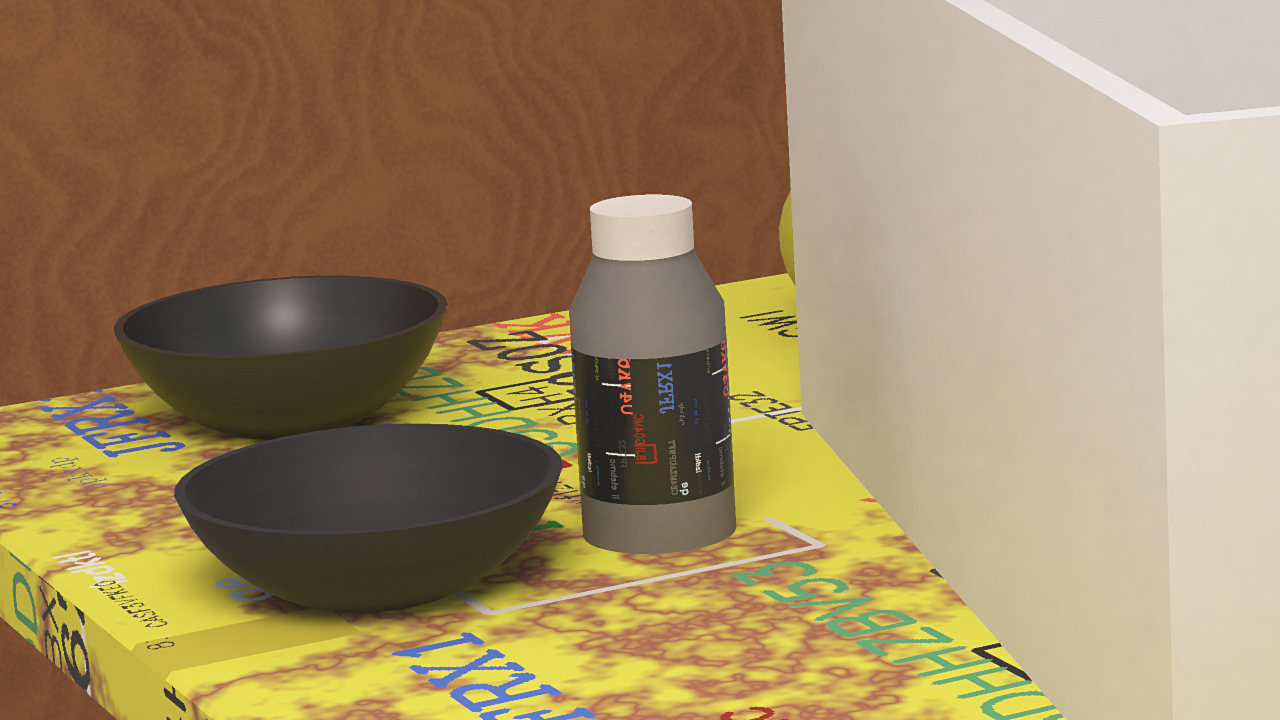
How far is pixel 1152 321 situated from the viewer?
88.0cm

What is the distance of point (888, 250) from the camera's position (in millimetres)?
1135

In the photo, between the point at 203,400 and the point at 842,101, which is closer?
the point at 842,101

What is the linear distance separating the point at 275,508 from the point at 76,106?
1.534 ft

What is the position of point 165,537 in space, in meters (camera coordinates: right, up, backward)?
(-0.145, -0.054, -1.190)

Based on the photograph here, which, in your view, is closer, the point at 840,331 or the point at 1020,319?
the point at 1020,319

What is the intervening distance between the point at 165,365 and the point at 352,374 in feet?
0.200

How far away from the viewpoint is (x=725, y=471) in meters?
1.152

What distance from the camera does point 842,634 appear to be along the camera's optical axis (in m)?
1.065

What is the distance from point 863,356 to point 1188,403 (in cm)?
31.1

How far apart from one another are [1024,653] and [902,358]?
0.440 ft

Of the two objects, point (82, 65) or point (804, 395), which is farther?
point (82, 65)

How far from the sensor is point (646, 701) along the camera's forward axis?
1021 millimetres

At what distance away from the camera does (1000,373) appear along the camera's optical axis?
40.18 inches

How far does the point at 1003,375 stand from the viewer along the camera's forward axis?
1018 mm

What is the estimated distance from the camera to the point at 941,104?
1.055m

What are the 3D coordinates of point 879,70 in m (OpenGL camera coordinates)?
(0.069, 0.083, -1.124)

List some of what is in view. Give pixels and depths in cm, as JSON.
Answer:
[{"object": "bowl", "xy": [371, 497], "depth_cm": 116.9}]
